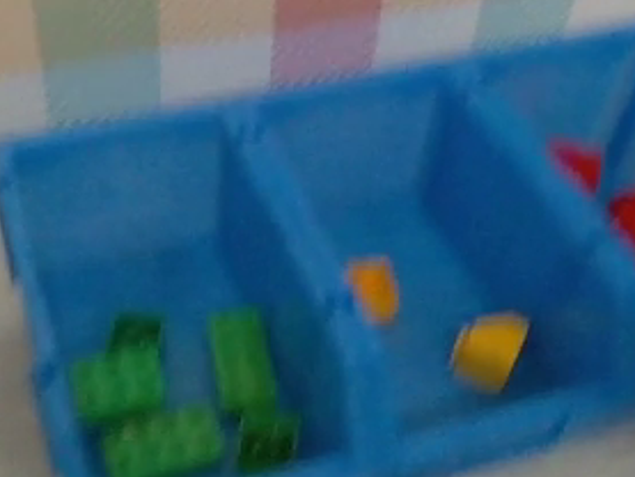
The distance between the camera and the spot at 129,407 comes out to 48.5 cm.
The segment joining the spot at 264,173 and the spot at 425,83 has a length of 14.0 cm.
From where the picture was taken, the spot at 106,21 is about 61.2 cm away.
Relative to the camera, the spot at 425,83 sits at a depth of 59.7 cm.
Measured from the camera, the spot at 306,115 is 57.6 cm away.
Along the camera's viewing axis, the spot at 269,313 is 55.2 cm out.
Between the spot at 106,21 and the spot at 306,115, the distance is 16.2 cm.
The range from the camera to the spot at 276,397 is 52.9 cm.
